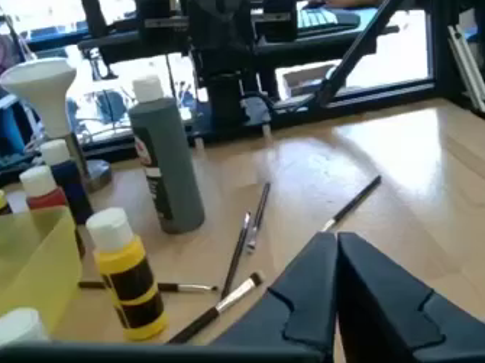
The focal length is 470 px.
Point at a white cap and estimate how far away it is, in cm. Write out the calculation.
Location: (106, 224)
Endpoints: (102, 212), (118, 248)
Size in the image = sqrt((118 - 102)^2 + (248 - 212)^2) = 39 px
Real size ≈ 2.8 cm
Distance = focal length * real size / size in the image = 470 * 2.8 / 39 = 33.7 cm
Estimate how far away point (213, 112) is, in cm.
72.9
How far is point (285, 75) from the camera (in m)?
1.200
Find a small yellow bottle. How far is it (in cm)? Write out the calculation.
Location: (122, 265)
Endpoints: (103, 210), (150, 336)
Size in the image = sqrt((150 - 103)^2 + (336 - 210)^2) = 134 px
Real size ≈ 10.2 cm
Distance = focal length * real size / size in the image = 470 * 10.2 / 134 = 35.8 cm
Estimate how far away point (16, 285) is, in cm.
32.7
